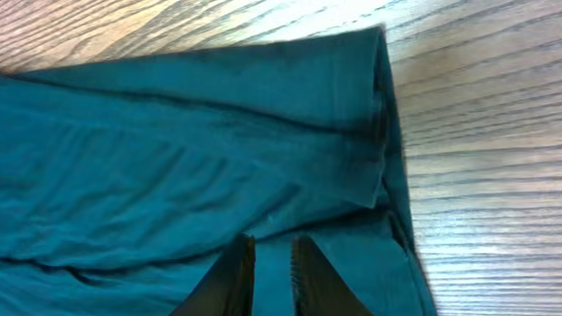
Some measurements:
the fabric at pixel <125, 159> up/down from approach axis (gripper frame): down 56 mm
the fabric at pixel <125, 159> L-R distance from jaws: left 114 mm
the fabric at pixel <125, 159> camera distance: 257 mm
